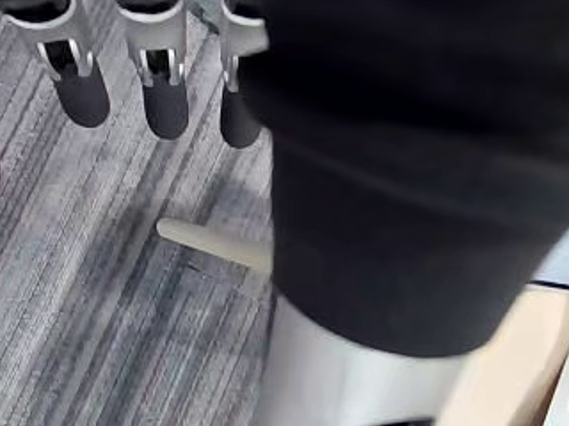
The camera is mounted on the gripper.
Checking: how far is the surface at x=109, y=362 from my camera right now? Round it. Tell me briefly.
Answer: I'd estimate 58 centimetres.
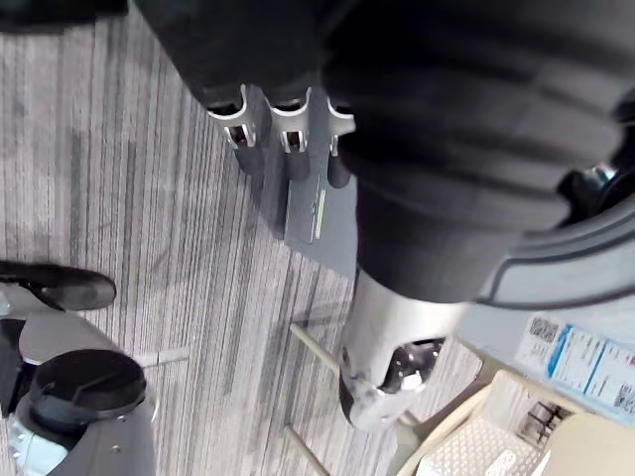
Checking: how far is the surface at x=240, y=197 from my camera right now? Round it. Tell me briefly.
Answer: I'd estimate 60 centimetres.
